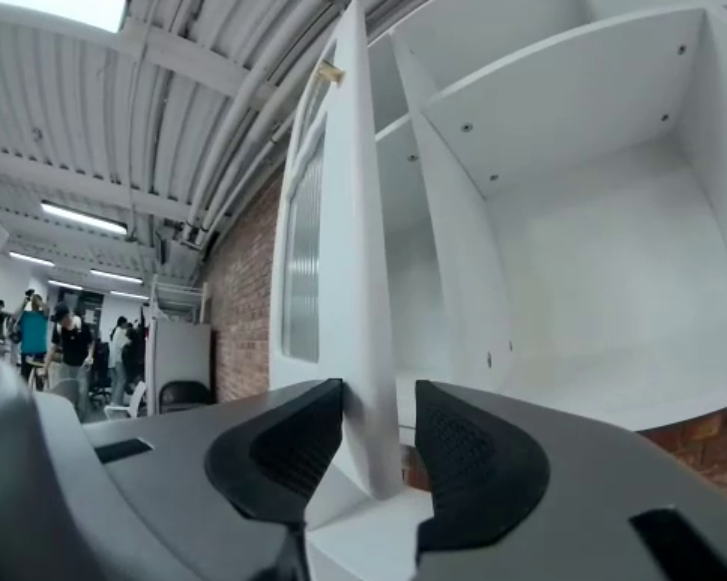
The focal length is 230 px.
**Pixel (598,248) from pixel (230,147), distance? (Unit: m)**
2.227 meters.

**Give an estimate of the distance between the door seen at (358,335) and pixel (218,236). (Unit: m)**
3.148 meters.

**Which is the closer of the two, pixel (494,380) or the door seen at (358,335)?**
The door seen at (358,335).

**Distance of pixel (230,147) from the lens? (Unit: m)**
1.524 meters.

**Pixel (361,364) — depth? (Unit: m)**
0.109 meters.

